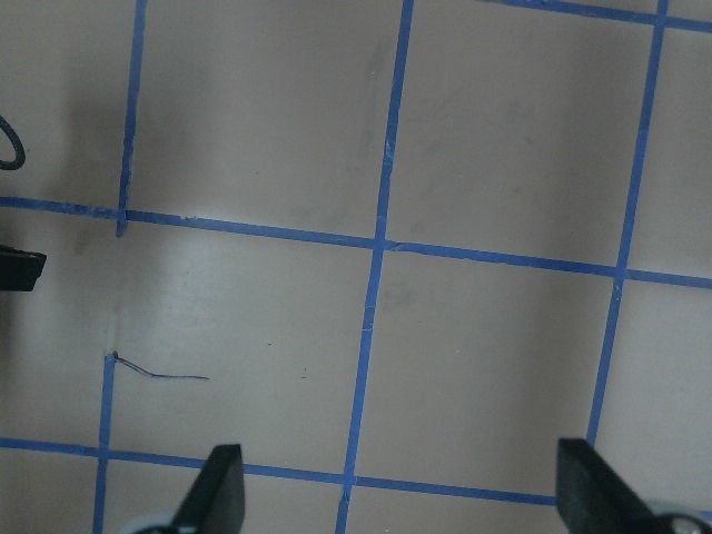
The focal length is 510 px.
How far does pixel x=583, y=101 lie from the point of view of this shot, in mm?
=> Pixel x=583, y=101 sits about 485 mm away.
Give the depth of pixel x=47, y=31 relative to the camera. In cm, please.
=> The camera is 46.9 cm from pixel x=47, y=31.
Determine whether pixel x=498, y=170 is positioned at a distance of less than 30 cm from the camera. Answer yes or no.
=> No
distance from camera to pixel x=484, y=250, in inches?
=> Pixel x=484, y=250 sits about 19.6 in away.
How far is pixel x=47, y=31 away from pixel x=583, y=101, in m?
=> Looks like 0.502 m.
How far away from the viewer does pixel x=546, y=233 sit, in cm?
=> Roughly 49.7 cm.
